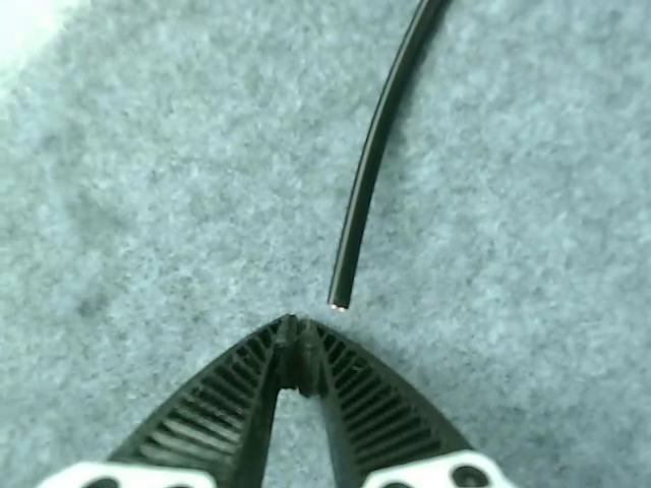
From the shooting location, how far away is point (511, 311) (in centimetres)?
12.3

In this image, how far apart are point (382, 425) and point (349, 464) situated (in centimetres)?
1.2

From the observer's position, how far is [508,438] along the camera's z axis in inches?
5.02

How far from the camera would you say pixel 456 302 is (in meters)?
0.123

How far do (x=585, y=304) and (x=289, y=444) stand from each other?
8.9 centimetres

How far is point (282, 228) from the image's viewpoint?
12.3 cm

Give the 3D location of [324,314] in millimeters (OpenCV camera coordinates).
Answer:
(-4, 19, 125)

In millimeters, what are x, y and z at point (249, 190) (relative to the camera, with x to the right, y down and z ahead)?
(-24, -14, 122)

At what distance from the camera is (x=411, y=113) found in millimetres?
118

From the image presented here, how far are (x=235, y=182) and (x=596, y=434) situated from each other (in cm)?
12.0

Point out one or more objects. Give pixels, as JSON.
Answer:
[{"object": "black cord", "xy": [372, 163]}]

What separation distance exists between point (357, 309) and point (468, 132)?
0.179 ft

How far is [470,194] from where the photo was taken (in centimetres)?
12.0

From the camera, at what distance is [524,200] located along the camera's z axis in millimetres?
119

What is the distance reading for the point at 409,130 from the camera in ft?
0.390
